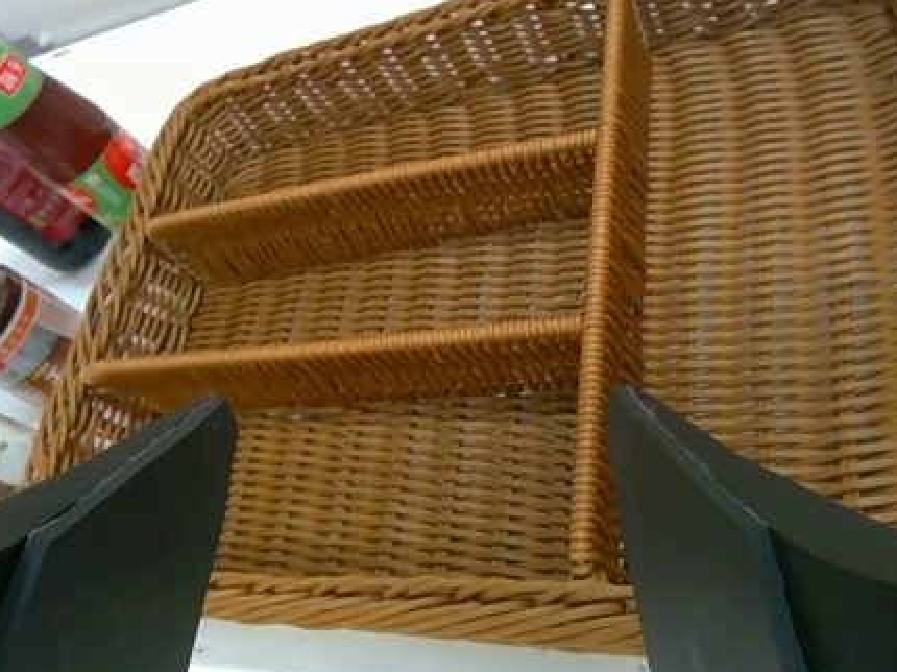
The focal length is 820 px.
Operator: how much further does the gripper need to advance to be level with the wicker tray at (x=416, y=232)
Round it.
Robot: approx. 20 centimetres
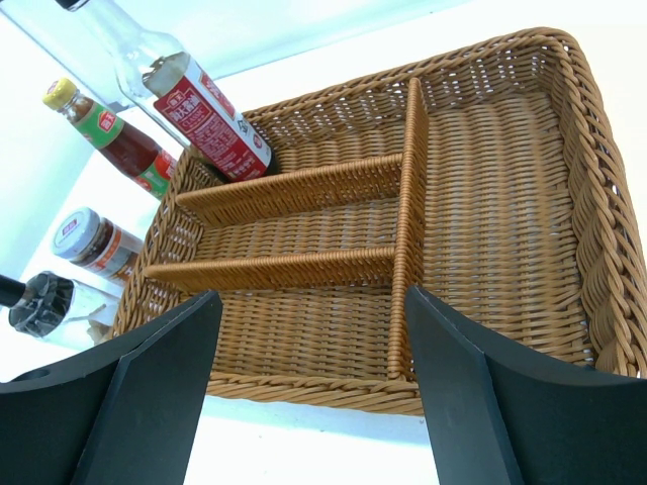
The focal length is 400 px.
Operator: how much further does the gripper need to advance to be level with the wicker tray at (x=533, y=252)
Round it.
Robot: approx. 10 centimetres
